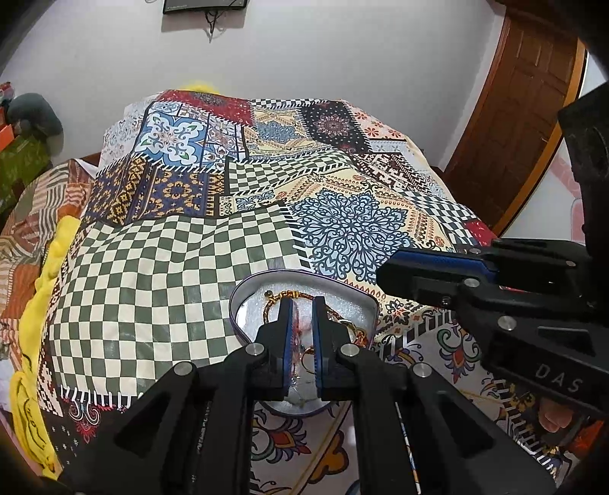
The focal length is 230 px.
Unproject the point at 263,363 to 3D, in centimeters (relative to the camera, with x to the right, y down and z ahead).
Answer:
(-1.5, 4.2, 7.4)

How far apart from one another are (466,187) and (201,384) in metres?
2.17

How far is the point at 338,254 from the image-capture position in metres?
0.21

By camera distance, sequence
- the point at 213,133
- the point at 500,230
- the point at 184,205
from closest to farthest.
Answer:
the point at 184,205
the point at 213,133
the point at 500,230

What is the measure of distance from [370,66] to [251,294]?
1.51m

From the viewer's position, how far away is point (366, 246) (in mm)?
223

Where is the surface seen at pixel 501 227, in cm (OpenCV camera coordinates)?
(105.2, -9.4, 92.5)

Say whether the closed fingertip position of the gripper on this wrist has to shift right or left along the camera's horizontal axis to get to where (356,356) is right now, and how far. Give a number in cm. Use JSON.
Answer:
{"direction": "right", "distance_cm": 1.8}

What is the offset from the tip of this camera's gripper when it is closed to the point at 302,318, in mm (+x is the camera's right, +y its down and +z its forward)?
(-2, 15, 24)

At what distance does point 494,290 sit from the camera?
0.223 feet

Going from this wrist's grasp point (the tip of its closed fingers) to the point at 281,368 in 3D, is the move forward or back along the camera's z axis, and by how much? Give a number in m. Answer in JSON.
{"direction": "back", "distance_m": 0.058}

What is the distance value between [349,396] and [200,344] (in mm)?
129

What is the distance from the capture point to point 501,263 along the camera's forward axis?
3.56 inches

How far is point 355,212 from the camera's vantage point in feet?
0.83

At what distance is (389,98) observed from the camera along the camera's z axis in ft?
4.21

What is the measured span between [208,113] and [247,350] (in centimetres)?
51.1

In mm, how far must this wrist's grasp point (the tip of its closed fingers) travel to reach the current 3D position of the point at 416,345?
89

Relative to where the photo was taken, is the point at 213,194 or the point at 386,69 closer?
the point at 213,194

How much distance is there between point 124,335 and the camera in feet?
0.42

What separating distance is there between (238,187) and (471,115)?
2149 mm

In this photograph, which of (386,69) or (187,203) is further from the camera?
(386,69)

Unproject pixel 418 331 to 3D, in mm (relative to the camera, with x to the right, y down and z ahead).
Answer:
(84, 64, 151)

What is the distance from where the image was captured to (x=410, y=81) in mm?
1195

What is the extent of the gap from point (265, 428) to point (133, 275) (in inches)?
6.22

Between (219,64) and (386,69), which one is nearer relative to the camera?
(219,64)

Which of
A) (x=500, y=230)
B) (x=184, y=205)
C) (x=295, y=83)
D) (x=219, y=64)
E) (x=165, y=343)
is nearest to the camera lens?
(x=165, y=343)

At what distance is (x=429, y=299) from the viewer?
89 millimetres
